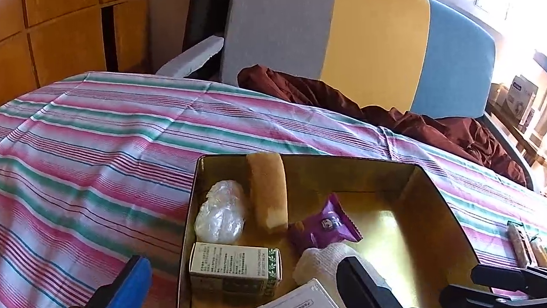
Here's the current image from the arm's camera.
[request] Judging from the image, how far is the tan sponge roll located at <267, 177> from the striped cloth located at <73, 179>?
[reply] Roughly 10.0 in in a straight line.
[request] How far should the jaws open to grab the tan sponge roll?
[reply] Around 1.3 in across.
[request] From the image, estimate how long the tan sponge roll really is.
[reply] Probably 3.1 in.
